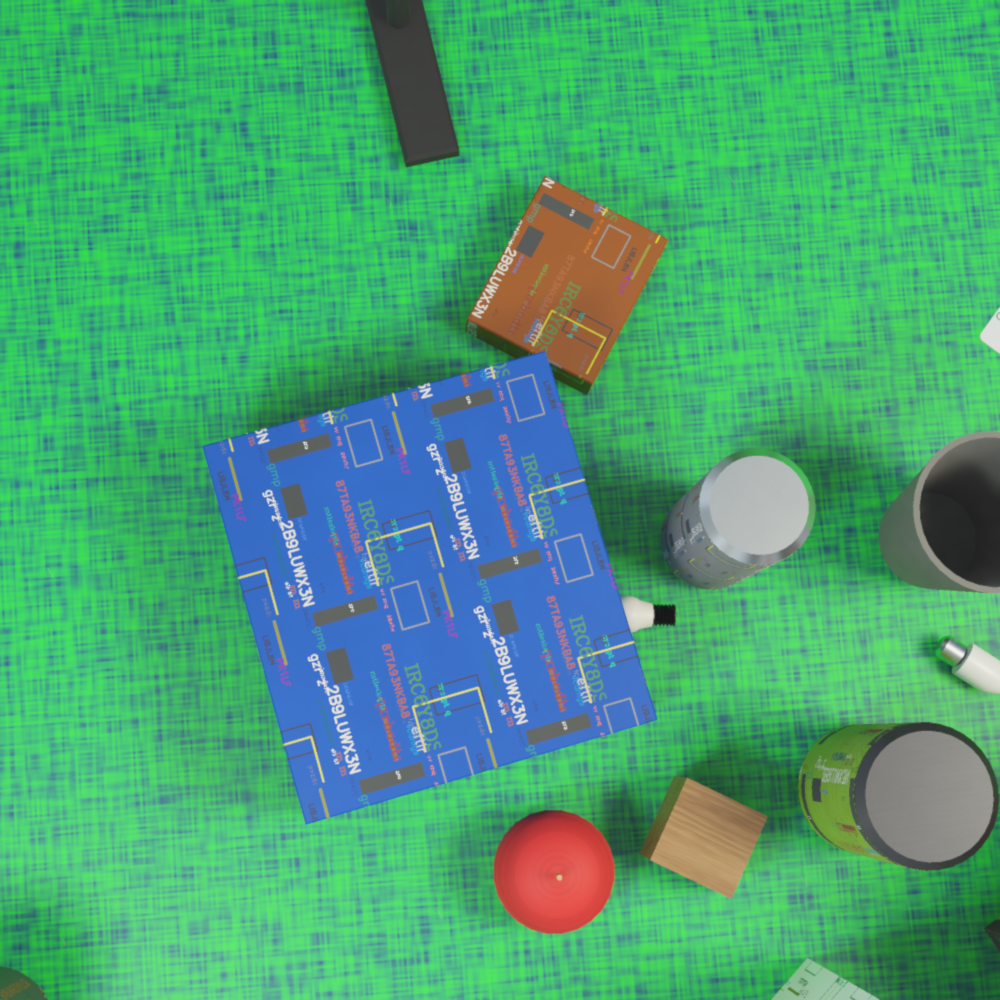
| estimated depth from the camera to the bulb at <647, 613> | 844 millimetres |
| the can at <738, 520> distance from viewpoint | 733 millimetres |
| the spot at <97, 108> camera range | 887 millimetres |
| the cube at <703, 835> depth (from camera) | 801 millimetres |
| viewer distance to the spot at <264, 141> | 889 millimetres |
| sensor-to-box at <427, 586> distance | 772 millimetres |
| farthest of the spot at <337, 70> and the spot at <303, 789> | The spot at <337, 70> |
